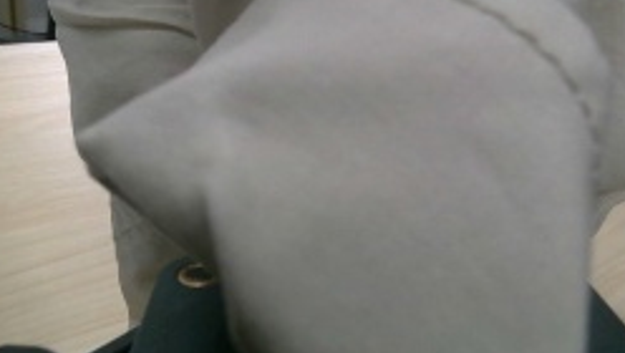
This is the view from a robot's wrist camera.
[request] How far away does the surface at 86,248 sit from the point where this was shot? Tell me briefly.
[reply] Depth: 316 mm.
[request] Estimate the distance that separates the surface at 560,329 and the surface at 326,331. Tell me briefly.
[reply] About 25 mm.
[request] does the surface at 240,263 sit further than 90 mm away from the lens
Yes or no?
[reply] No.
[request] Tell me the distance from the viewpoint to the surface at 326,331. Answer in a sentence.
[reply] The camera is 57 mm from the surface at 326,331.
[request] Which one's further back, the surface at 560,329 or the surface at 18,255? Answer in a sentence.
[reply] The surface at 18,255 is deeper.
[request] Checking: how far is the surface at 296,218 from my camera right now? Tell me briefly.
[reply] 58 mm from the camera.
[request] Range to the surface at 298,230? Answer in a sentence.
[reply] The depth is 58 mm.
